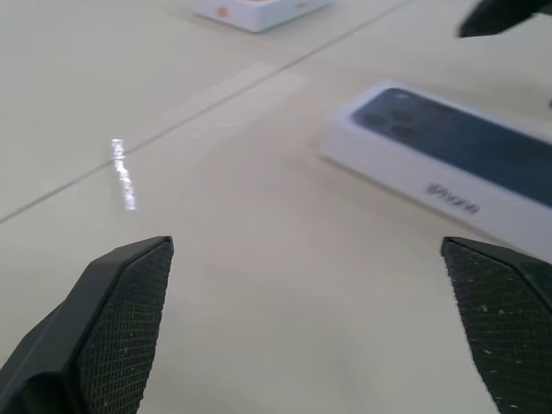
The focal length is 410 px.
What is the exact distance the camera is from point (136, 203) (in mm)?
226

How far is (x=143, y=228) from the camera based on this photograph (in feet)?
0.693

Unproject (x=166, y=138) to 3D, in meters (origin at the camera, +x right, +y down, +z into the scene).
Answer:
(-0.074, -0.046, 0.276)

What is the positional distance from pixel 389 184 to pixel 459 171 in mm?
42

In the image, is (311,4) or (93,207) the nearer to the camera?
(93,207)

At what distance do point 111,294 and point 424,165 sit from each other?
21.1 centimetres

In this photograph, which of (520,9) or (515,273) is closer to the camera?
(515,273)

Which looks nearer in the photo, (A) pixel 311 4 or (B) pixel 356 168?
(B) pixel 356 168

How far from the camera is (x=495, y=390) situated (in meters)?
0.078

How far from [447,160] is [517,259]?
17.4 cm

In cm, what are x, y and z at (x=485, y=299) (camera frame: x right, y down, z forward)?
(4.3, 1.9, 8.3)

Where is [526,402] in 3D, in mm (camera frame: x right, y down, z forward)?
(43, 34, 69)

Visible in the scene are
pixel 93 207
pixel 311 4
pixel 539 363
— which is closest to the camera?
pixel 539 363

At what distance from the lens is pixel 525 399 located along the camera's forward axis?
6.9 centimetres

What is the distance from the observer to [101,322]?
0.062 metres

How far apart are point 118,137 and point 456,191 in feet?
0.713

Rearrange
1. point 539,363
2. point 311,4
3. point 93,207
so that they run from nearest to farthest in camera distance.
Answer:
1. point 539,363
2. point 93,207
3. point 311,4

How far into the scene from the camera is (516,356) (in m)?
0.072

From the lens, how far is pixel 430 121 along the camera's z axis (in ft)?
0.902

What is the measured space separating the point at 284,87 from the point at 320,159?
10.6 cm

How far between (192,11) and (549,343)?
0.504 meters

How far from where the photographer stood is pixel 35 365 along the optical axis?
55 mm

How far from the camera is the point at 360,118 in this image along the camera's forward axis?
0.267m
